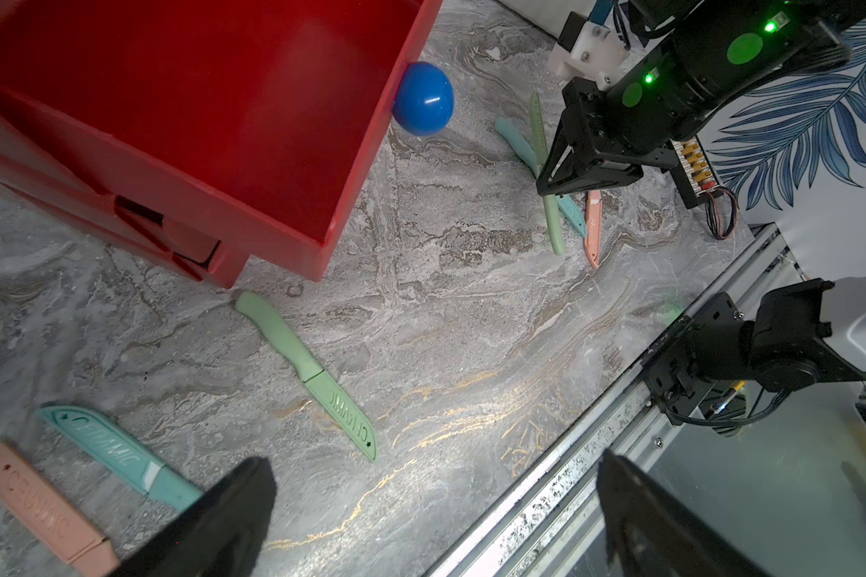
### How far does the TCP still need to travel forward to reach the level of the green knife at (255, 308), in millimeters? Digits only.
183

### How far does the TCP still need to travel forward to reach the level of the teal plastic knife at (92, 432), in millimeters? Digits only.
106

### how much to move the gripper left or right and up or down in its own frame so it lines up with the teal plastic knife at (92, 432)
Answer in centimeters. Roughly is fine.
left by 24, down by 11

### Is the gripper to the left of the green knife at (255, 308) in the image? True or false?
False

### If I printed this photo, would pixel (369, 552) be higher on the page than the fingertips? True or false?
False

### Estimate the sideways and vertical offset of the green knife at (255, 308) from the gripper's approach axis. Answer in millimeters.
left by 148, down by 60

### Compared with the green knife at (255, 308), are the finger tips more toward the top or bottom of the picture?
Bottom

